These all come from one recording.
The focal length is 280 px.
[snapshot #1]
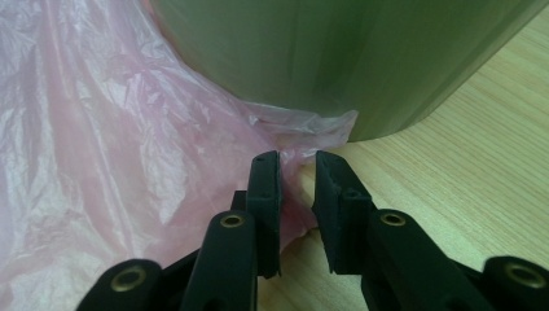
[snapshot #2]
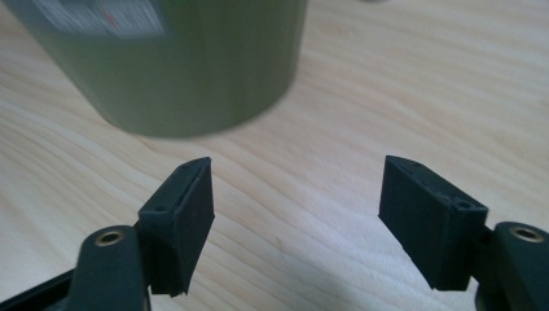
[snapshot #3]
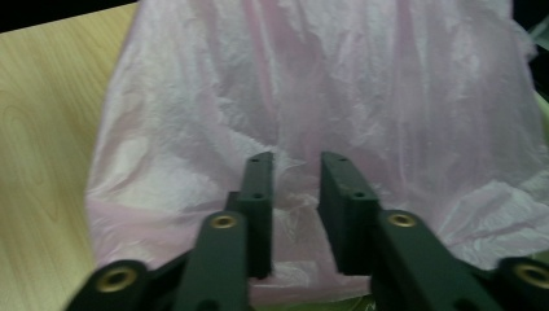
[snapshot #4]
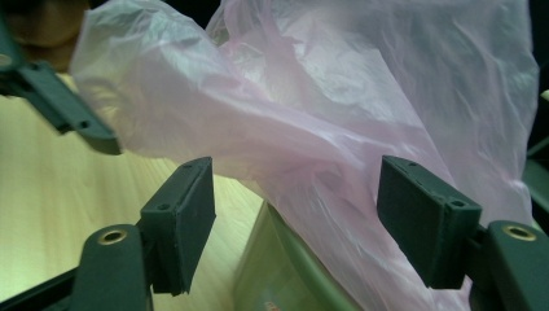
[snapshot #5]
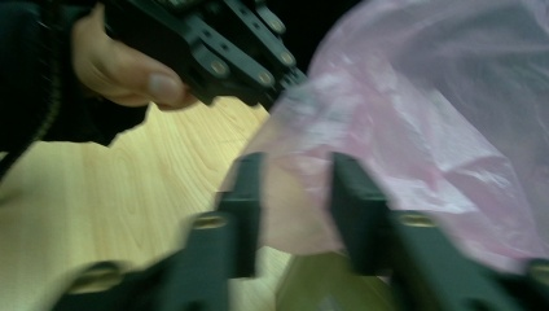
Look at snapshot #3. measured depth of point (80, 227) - 27.4 cm
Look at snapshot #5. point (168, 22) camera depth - 12.5 cm
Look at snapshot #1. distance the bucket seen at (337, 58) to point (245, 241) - 5.7 cm
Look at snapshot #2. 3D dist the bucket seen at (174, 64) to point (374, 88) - 14.4 cm
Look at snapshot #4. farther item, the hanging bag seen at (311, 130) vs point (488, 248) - the hanging bag seen at (311, 130)
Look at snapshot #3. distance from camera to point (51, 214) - 27.7 cm
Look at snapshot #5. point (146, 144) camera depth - 43.9 cm
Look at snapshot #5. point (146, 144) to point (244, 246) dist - 41.1 cm
